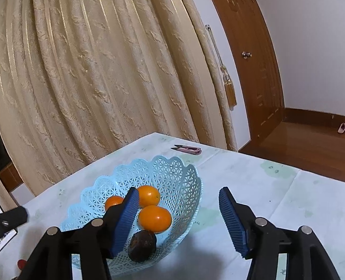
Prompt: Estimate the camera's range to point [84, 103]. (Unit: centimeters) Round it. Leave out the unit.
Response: 66

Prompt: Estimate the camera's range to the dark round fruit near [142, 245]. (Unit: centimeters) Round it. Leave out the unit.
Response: 15

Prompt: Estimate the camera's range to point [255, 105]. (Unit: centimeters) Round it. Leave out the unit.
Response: 144

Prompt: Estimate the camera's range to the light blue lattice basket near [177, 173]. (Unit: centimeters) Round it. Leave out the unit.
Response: 25

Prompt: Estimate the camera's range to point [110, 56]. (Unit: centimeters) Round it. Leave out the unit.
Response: 68

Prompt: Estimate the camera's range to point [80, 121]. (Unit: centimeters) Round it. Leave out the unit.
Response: 67

